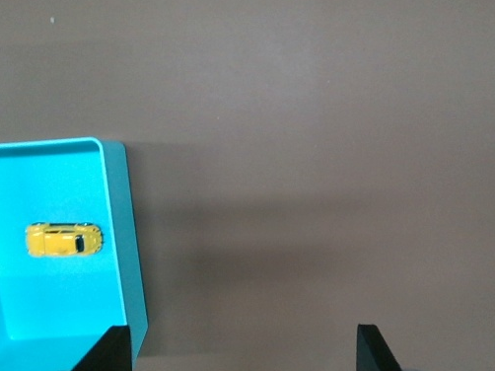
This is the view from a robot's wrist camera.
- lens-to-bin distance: 49 centimetres
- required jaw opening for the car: 5 centimetres
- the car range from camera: 55 centimetres
